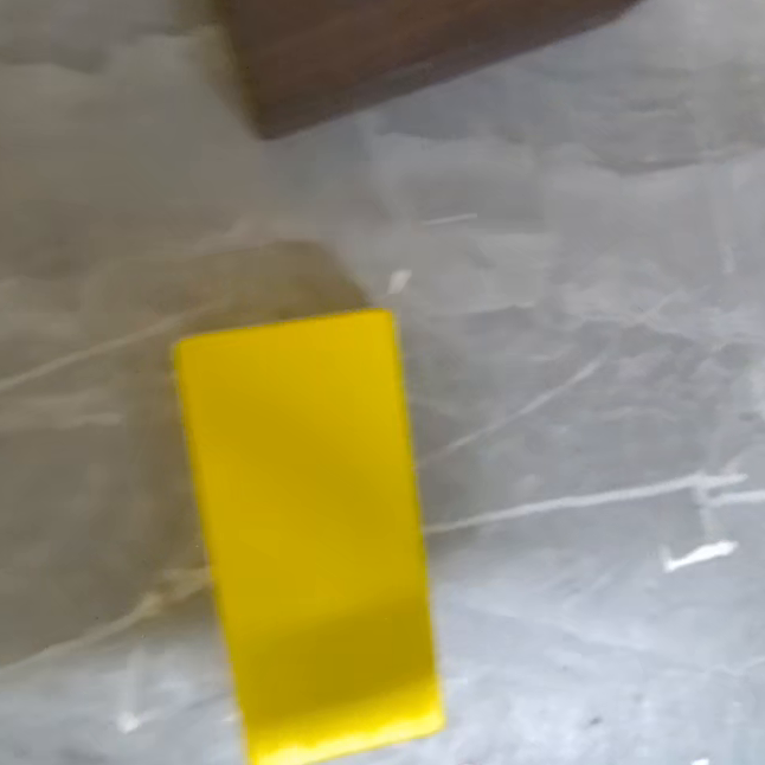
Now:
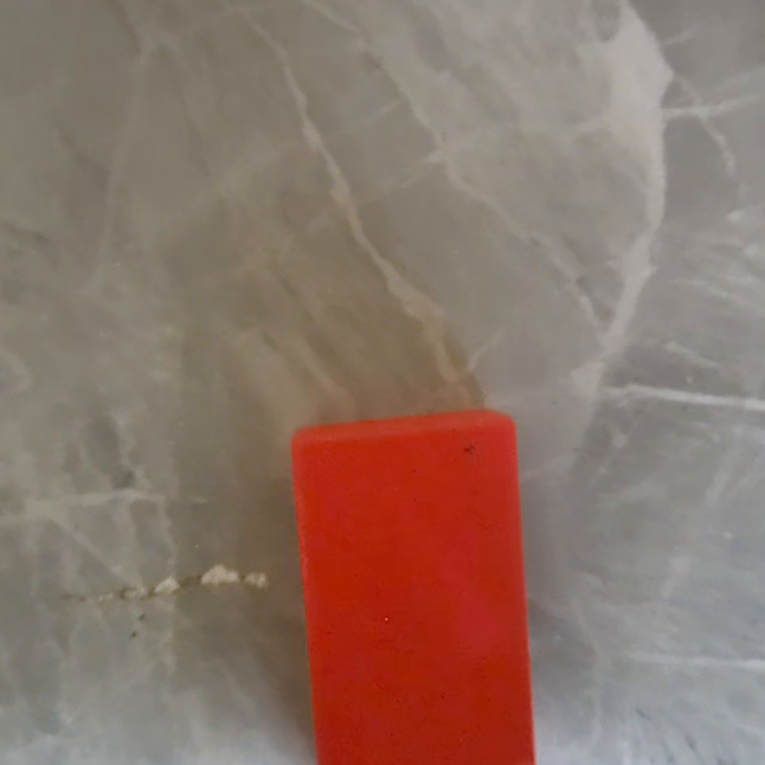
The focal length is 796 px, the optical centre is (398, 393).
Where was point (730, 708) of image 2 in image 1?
[47, 702]
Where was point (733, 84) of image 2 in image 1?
out of view
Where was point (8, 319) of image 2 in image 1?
out of view
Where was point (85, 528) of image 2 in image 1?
out of view
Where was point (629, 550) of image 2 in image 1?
out of view
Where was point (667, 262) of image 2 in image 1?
out of view
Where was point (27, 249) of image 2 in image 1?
out of view
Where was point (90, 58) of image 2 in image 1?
out of view
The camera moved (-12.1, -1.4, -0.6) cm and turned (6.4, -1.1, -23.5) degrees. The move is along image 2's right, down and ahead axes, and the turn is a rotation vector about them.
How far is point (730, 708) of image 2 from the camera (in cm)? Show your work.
Same point in image 1: (47, 702)
Lens distortion: small, but non-square pixels can throw off triangulation
Depth by eye: about 12.6 cm
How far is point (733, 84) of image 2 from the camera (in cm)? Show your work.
Same point in image 1: out of view, so can't triangulate
Depth by eye: about 11.9 cm
